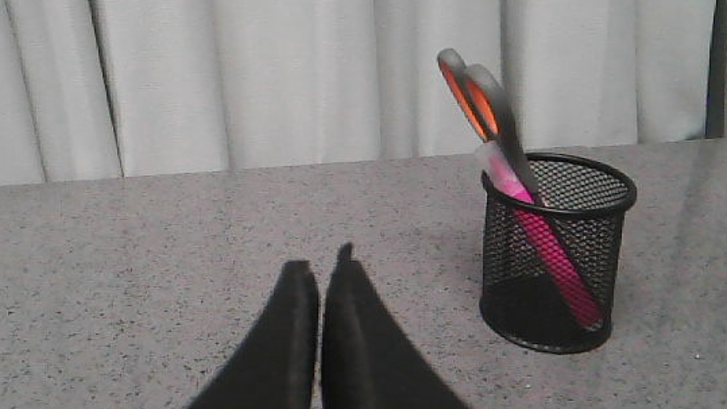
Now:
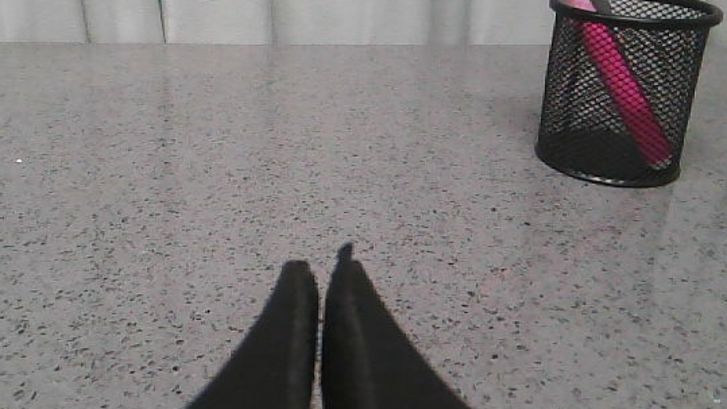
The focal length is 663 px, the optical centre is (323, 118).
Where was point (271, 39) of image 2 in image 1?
[228, 165]
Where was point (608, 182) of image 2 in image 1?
[546, 349]
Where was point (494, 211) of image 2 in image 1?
hidden
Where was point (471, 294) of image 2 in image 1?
out of view
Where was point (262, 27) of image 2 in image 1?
[218, 154]
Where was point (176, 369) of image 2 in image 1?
out of view
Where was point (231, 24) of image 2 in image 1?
[187, 154]
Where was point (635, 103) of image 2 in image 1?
[564, 279]
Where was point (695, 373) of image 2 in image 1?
out of view
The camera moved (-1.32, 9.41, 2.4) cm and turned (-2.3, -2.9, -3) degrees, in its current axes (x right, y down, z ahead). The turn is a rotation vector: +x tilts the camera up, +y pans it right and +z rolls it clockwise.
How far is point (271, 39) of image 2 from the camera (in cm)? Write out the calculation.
In image 1: (228, 165)
Lens distortion: small
Without the rotation = (228, 165) rotated by (2.3, 2.9, 3) degrees = (261, 134)
Parallax in y = 134 - 39 = 95 px
Pixels from centre = 134 - 118 = 16 px
Depth = (focal length * move down - pixels from centre * move ahead) / parallax = (663 * 9.41 - 16 * 2.4) / 95 = (6238.83 - 38.4) / 95 = 6200.43 / 95 = 65.3 cm
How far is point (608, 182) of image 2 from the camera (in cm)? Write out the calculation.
In image 1: (546, 349)
Lens distortion: small
Without the rotation = (546, 349) rotated by (2.3, 2.9, 3) degrees = (569, 336)
Parallax in y = 336 - 182 = 154 px
Pixels from centre = 336 - 118 = 218 px
Depth = (focal length * move down - pixels from centre * move ahead) / parallax = (663 * 9.41 - 218 * 2.4) / 154 = (6238.83 - 523.2) / 154 = 5715.63 / 154 = 37.1 cm
